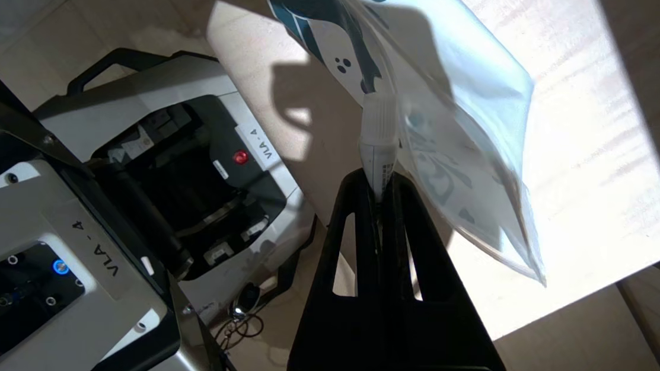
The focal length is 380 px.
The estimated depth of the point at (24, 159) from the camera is 368 mm.
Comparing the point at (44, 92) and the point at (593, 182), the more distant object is the point at (44, 92).
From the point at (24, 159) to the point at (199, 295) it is 572 mm.
